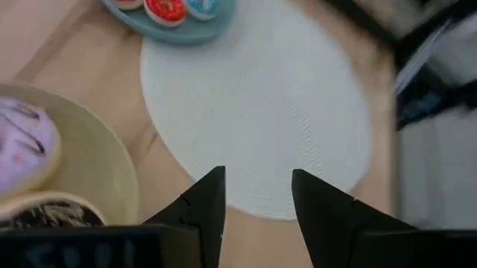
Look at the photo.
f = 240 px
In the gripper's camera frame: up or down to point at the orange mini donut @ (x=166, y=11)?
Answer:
up
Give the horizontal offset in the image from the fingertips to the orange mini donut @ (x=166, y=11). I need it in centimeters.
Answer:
left by 9.9
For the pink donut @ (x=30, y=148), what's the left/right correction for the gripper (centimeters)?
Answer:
left by 15.8
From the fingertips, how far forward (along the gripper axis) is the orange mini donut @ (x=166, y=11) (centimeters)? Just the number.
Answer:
22.3
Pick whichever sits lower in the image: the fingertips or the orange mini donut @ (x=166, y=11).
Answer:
the fingertips
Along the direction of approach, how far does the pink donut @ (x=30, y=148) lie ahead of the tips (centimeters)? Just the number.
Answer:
5.8
